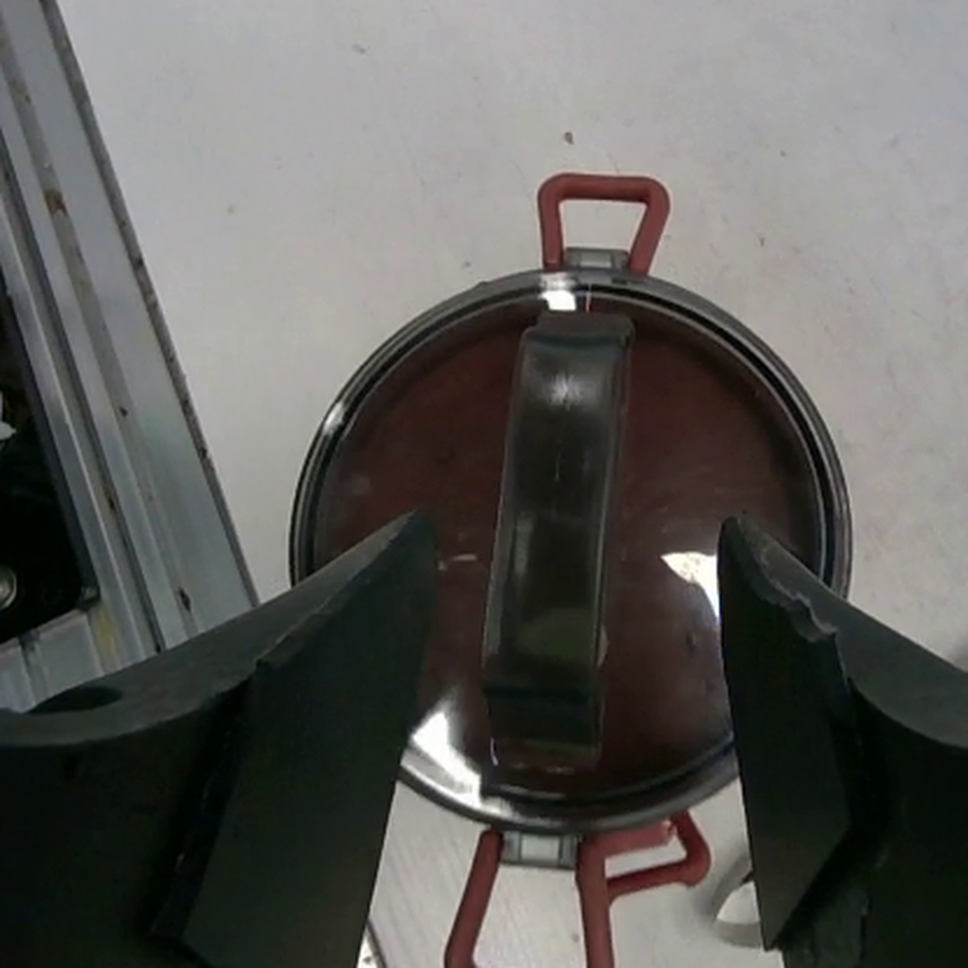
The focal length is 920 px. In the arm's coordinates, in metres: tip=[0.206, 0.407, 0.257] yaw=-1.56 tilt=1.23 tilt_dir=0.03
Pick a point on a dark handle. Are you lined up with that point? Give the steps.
Dark handle: at (543, 636)
Spot straight below the gripper: (592, 585)
Offset right in the picture ≈ -0.010 m
Offset up in the picture ≈ -0.011 m
Picture right, in the arm's axes = (cos(yaw), sin(yaw)) = (cos(-1.56), sin(-1.56)) = (0.011, -1.000)
Picture up, in the arm's axes = (-sin(yaw), cos(yaw)) = (1.000, 0.011)
Move = offset right × picture right + offset up × picture up = -0.010 × (0.011, -1.000) + (-0.011) × (1.000, 0.011) = (-0.011, 0.010) m
Target = tip + move = (0.206, 0.407) + (-0.011, 0.010) = (0.195, 0.417) m
Distance to move = √((-0.011)² + 0.010²) = 0.015 m
Lined up (within 0.02 m)? 0.015 < 0.02, so yes
